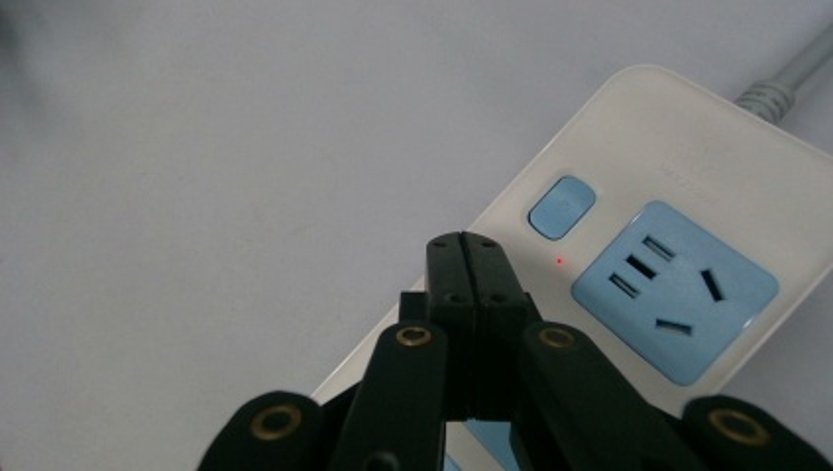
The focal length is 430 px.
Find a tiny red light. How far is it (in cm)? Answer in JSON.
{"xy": [560, 260], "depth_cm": 11.1}
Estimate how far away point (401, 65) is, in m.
0.174
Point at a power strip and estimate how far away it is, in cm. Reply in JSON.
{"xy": [678, 226], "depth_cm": 10.5}
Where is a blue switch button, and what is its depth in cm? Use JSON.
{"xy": [562, 207], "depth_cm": 11.4}
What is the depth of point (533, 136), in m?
0.150
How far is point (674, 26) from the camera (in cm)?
14.5
